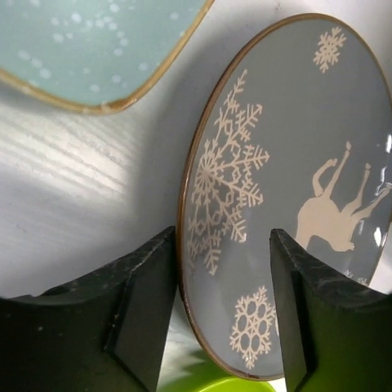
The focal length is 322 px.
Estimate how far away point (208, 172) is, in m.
0.14
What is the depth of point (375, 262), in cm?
26.9
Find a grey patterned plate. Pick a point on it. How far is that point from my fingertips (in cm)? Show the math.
Where the fingertips would meet: at (223, 234), depth ~ 14.9 cm
Grey patterned plate: at (306, 123), depth ~ 19.3 cm
Forward = object depth - fingertip depth = 19.3 - 14.9 = 4.4 cm
Right of the fingertips ~ 4.9 cm
Down from the fingertips ~ -6.2 cm
Total distance = sqrt(forward**2 + right**2 + down**2) = sqrt(4.4**2 + 4.9**2 + (-6.2)**2) = 9.0 cm
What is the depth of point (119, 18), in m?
0.11
